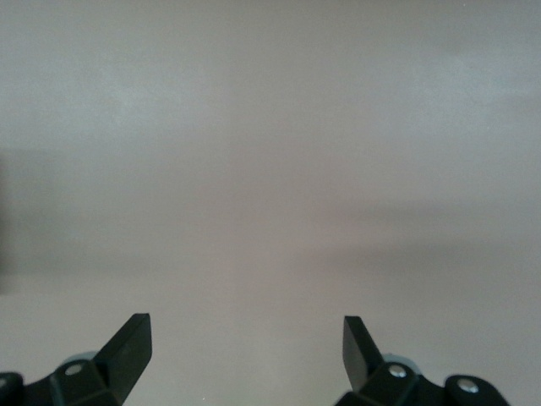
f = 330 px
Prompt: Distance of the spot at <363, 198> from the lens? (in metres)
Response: About 0.556 metres.

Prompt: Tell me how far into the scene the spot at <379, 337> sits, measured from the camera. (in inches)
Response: About 23.9 inches.

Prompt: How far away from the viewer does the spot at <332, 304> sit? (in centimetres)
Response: About 59.3 centimetres.

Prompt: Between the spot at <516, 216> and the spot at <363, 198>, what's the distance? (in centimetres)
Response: About 27.2 centimetres.

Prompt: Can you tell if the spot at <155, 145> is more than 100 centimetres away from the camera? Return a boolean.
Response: False

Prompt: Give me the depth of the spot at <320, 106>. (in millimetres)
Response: About 526 millimetres.

